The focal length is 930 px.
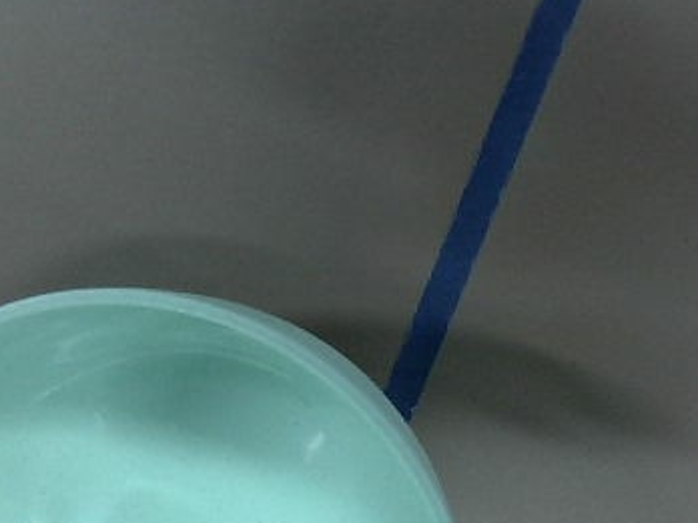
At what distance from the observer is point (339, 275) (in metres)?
0.244

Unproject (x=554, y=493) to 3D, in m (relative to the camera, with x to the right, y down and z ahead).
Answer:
(0.055, 0.062, 0.242)

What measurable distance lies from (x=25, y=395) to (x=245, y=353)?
0.177ft

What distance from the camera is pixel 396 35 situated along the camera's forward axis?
0.232 metres

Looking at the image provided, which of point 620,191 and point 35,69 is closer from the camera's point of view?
point 620,191

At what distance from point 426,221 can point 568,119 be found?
0.143 feet

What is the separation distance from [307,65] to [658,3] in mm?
87

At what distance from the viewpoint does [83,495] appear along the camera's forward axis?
251 millimetres

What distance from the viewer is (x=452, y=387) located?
0.797 feet

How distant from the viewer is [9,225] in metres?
0.258

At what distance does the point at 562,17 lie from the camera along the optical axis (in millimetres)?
224

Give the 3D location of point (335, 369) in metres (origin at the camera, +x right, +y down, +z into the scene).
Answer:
(-0.003, 0.023, 0.195)

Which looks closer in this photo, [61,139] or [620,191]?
[620,191]

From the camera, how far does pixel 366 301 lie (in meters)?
0.244

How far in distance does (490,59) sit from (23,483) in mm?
160

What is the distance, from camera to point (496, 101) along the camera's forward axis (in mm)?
230

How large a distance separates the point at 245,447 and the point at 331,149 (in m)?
0.082

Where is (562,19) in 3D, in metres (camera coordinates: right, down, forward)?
(0.052, -0.058, 0.224)

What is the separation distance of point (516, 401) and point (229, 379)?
7.5 centimetres

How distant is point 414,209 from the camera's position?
238 millimetres

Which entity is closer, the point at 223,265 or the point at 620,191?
the point at 620,191
